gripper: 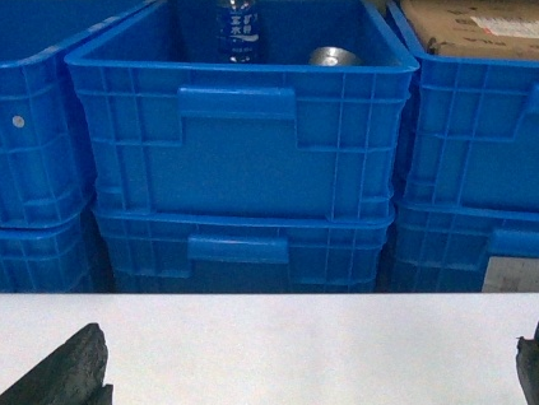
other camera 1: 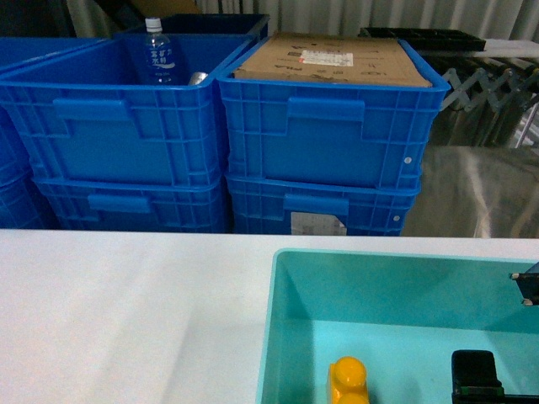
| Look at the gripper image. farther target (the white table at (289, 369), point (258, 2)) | Point (258, 2) |
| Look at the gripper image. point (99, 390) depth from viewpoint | 9.7 cm |
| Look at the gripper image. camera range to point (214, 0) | 78.9 cm |
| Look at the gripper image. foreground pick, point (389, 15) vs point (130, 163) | Point (130, 163) |
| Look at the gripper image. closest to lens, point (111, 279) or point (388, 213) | Point (388, 213) |
